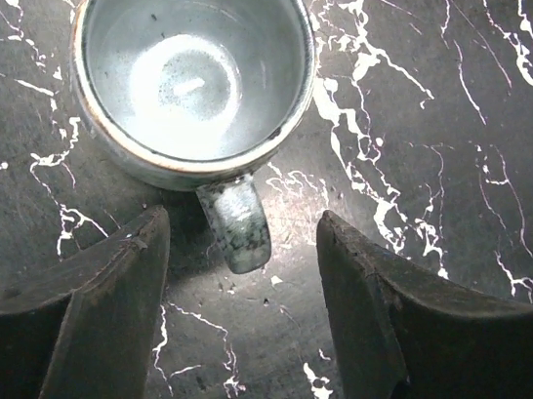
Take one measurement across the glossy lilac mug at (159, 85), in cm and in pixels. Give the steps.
Actual size ≈ 7.4 cm
Opposite edges: (71, 63), (298, 122)
Size in the image = √((298 − 71)² + (122 − 63)²) = 235 px
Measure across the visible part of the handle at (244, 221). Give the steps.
Actual size ≈ 1.9 cm
Opposite edges: (214, 232), (265, 215)
Size in the image = √((265 − 214)² + (232 − 215)²) = 54 px
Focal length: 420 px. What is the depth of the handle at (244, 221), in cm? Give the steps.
Depth = focal length × actual size / size in the image = 420 × 1.9 / 54 = 14.8 cm
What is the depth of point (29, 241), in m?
0.209
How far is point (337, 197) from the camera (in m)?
0.239
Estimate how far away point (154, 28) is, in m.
0.166
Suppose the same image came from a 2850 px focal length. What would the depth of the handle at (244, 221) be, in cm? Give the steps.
Depth = focal length × actual size / size in the image = 2850 × 1.9 / 54 = 100.3 cm
